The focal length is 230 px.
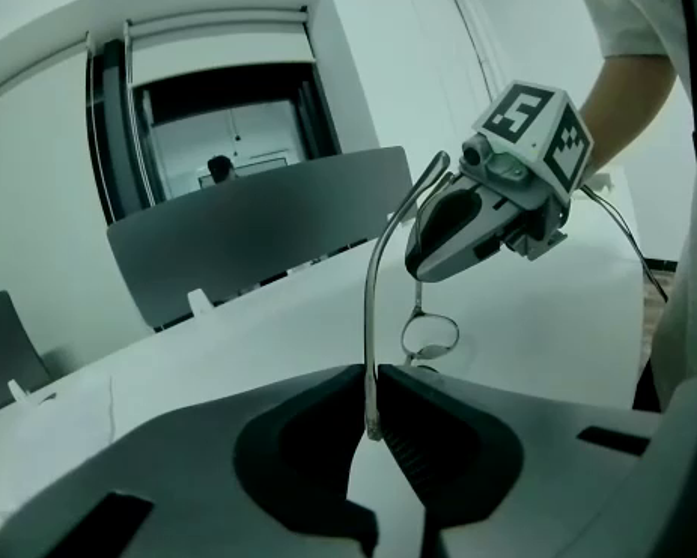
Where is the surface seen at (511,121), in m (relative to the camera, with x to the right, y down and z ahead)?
(0.132, -0.128, 0.133)

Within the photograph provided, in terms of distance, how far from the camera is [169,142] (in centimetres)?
80.3

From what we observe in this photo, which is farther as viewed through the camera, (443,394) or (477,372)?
(477,372)

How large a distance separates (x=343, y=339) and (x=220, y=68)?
1.005 metres

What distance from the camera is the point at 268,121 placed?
98.6 cm

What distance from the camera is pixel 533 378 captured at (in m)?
0.144

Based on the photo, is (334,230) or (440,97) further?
(440,97)

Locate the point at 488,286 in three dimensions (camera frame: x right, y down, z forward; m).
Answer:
(0.192, 0.013, 0.281)

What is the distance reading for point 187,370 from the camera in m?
0.293

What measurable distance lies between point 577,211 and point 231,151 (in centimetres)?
136.9

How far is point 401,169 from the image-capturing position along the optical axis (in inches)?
25.80

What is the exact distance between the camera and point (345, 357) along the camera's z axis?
24.7 centimetres

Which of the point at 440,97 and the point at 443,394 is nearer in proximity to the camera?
the point at 443,394

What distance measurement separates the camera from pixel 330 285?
0.447 m

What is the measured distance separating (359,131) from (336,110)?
0.568ft

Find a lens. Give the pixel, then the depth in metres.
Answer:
(428, 336), 0.235 metres

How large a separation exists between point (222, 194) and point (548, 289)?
60.9 centimetres

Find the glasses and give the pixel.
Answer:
(369, 327)

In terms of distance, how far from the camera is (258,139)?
0.992 meters
